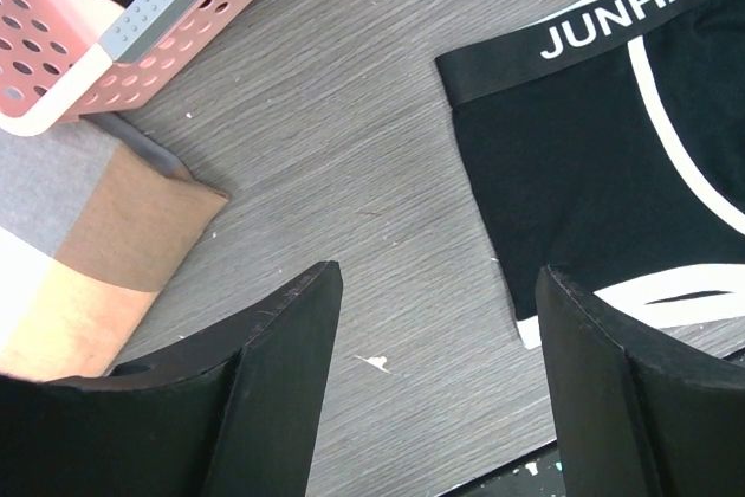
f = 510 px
gripper pushed 220 millimetres where it points... still short of the underwear at pixel (699,124)? Yes or no? Answer: No
Check: the underwear at pixel (699,124) lies to the left of the end effector? Yes or no? Answer: No
How far apart are the jaw tips and the basket at pixel (54,56)? (Unit: mm) Answer: 263 millimetres
